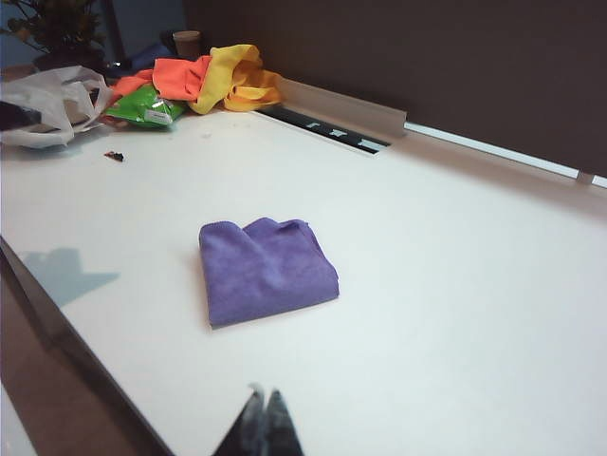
Where along the depth axis is the point at (303, 26), counting from the camera? Tell me briefly.
0.927 m from the camera.
Find the depth of the point at (112, 87). Answer in a sentence.
The point at (112, 87) sits about 0.934 m away.
how much further is the point at (113, 91) than the point at (300, 213) from the cam
Tell me briefly.
by 0.270 m
For this photo, is the point at (454, 222) or the point at (22, 168) closer to the camera? Tell me briefly.
Looks like the point at (454, 222).
how far away is the point at (39, 52) from the camera in this shot
Tell me briefly.
Roughly 1.185 m from the viewpoint.
Please estimate how far the point at (454, 222) lies from the point at (112, 87). Answer in a sentence.
It comes to 0.765 m.
